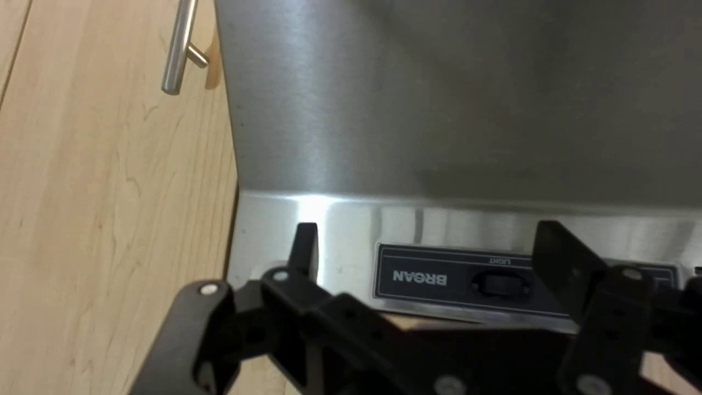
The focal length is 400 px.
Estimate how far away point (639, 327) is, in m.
0.09
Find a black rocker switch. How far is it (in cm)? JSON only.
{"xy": [496, 283], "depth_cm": 21.4}
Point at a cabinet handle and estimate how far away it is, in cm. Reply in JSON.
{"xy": [184, 51], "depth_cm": 28.0}
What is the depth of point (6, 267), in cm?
31.5
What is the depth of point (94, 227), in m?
0.30
